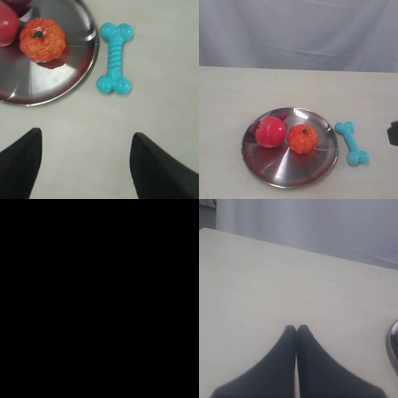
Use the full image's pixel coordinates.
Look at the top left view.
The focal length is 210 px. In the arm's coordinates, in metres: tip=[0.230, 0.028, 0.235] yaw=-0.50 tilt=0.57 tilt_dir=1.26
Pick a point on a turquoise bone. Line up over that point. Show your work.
Turquoise bone: pixel (114, 57)
Going straight down, the gripper lands at: (97, 141)
Offset right in the image ≈ 0.031 m
Offset up in the image ≈ 0.146 m
Image right, in the arm's axes = (cos(yaw), sin(yaw)) = (cos(-0.50), sin(-0.50)) = (0.878, -0.479)
Image up, in the arm's axes = (-sin(yaw), cos(yaw)) = (0.479, 0.878)
Move = offset right · image right + offset up · image up = 0.031 · (0.878, -0.479) + 0.146 · (0.479, 0.878) = (0.097, 0.113) m
Goal = tip + move = (0.230, 0.028) + (0.097, 0.113) = (0.327, 0.141) m
Length of the move = √(0.097² + 0.113²) = 0.149 m
Lined up to begin with (within 0.02 m)? 0.149 ≥ 0.02, so no
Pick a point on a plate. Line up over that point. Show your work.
Plate: pixel (2, 85)
Going straight down, the gripper lands at: (97, 141)
Offset right in the image ≈ -0.181 m
Offset up in the image ≈ 0.100 m
Image right, in the arm's axes = (cos(yaw), sin(yaw)) = (cos(-0.50), sin(-0.50)) = (0.878, -0.479)
Image up, in the arm's axes = (-sin(yaw), cos(yaw)) = (0.479, 0.878)
Move = offset right · image right + offset up · image up = -0.181 · (0.878, -0.479) + 0.100 · (0.479, 0.878) = (-0.111, 0.174) m
Goal = tip + move = (0.230, 0.028) + (-0.111, 0.174) = (0.119, 0.202) m
Length of the move = √((-0.111)² + 0.174²) = 0.206 m
Lined up to begin with (within 0.02 m)? 0.206 ≥ 0.02, so no
